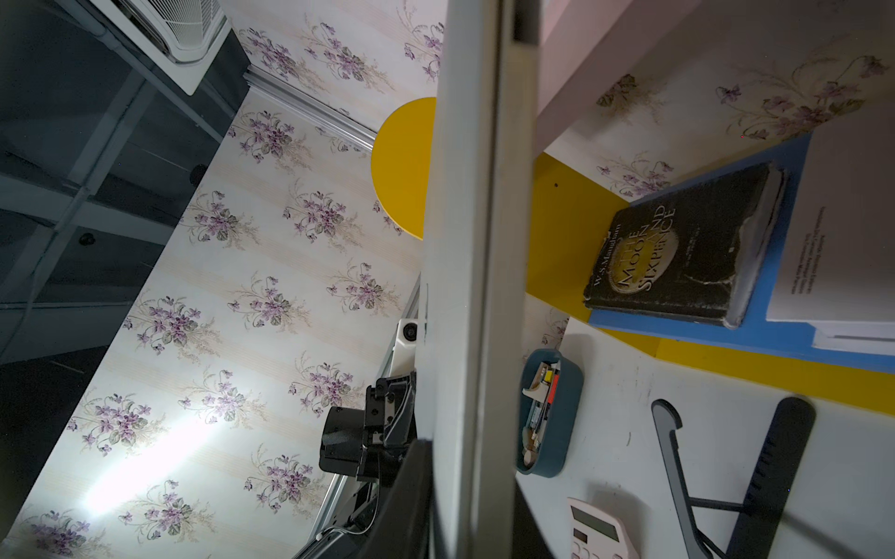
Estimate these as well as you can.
### What offset, measured in the gripper's frame, separates the fingertips from the black folding stand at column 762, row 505, in metres? Return JSON. Positive means right and down and forward.
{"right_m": 0.319, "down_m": 0.250, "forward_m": 0.129}

### Tell me if the black book is further right than the fingers. Return JSON.
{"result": true}

### How far is it, along the gripper's heading, from the fingertips to the black book, in metres? Return JSON.
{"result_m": 0.257}

